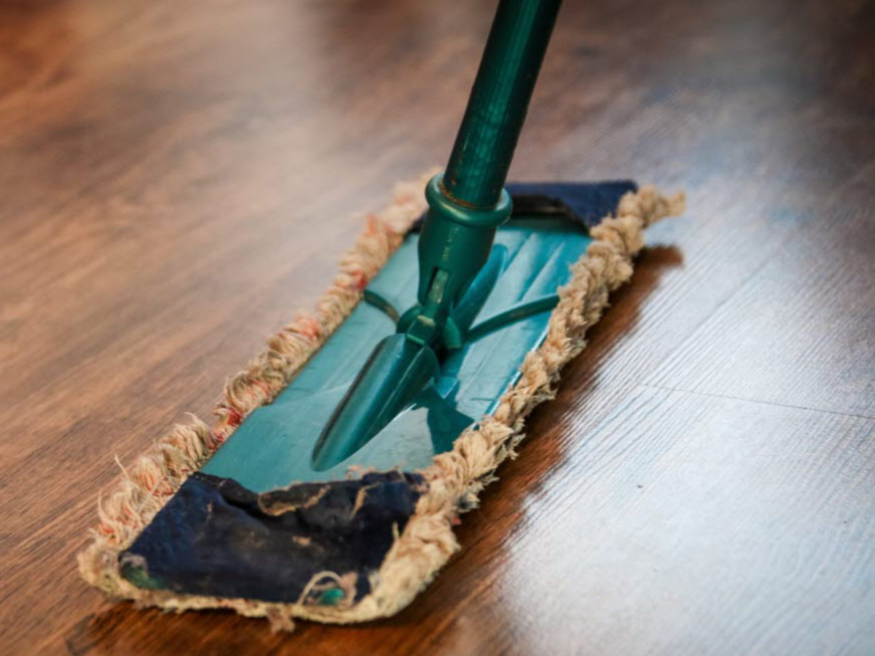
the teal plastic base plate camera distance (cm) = 96.1
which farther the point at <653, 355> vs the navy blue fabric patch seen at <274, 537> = point at <653, 355>
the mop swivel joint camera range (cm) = 99.2
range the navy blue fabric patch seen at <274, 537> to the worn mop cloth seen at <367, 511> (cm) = 4.6
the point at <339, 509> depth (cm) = 88.9
